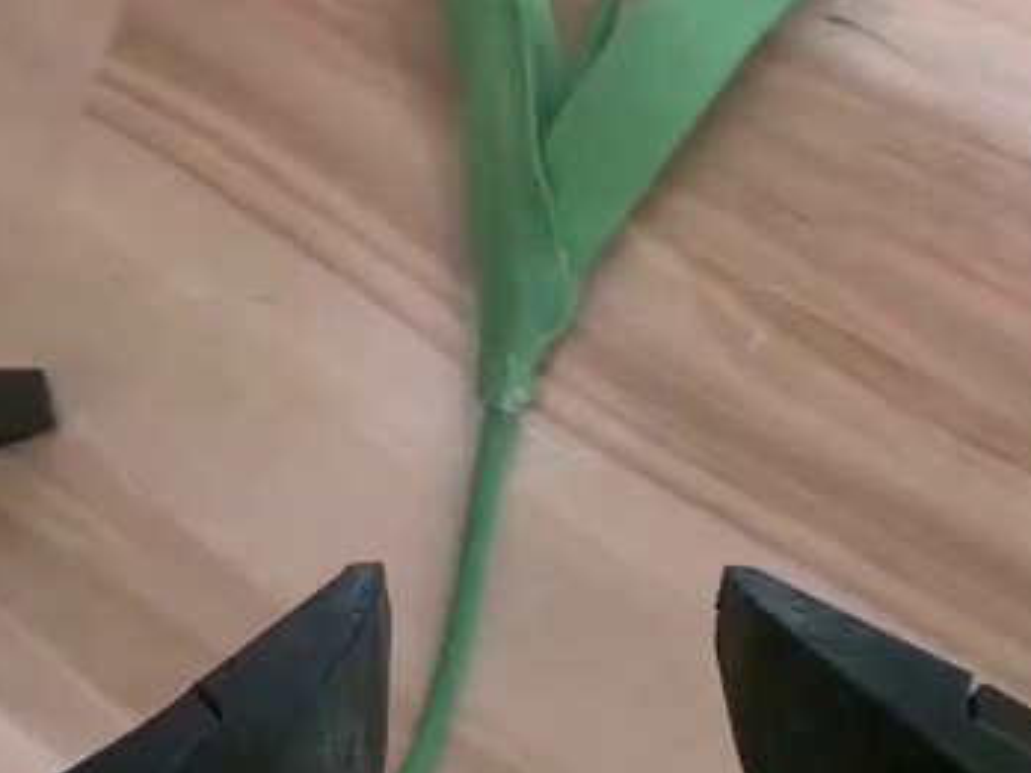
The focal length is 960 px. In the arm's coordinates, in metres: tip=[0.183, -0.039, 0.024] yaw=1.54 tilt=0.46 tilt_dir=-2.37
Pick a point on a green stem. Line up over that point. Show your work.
Green stem: at (496, 445)
Where the gripper would land: (632, 547)
Offset right in the picture ≈ -0.020 m
Offset up in the picture ≈ 0.014 m
Picture right, in the arm's axes = (cos(yaw), sin(yaw)) = (cos(1.54), sin(1.54)) = (0.031, 1.000)
Picture up, in the arm's axes = (-sin(yaw), cos(yaw)) = (-1.000, 0.031)
Move = offset right × picture right + offset up × picture up = -0.020 × (0.031, 1.000) + 0.014 × (-1.000, 0.031) = (-0.015, -0.020) m
Goal = tip + move = (0.183, -0.039) + (-0.015, -0.020) = (0.168, -0.059) m
Length of the move = √((-0.015)² + (-0.020)²) = 0.025 m
Lined up before the move (within 0.02 m)? 0.025 ≥ 0.02, so no
